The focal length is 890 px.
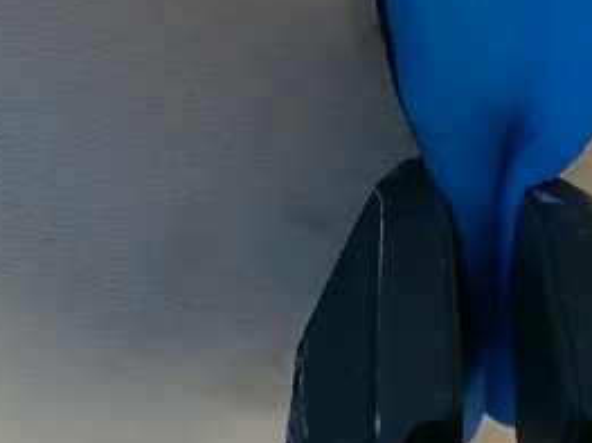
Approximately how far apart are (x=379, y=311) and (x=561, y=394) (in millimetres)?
20

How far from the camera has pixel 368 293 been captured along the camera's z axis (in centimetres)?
9.6

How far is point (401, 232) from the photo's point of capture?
0.103m

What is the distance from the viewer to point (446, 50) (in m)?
0.111

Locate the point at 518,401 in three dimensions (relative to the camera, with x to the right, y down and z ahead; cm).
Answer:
(2.8, 2.2, 11.0)

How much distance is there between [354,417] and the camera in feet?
0.273

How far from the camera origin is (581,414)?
82 mm

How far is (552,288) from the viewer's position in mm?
95

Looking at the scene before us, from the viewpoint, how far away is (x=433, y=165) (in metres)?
0.113

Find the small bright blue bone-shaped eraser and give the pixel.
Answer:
[518, 43]

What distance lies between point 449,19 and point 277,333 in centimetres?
5.6

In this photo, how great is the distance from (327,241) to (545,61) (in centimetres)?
4.4

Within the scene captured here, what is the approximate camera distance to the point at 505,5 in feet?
0.363

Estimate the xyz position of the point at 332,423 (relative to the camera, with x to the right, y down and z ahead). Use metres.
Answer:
(0.003, 0.018, 0.083)
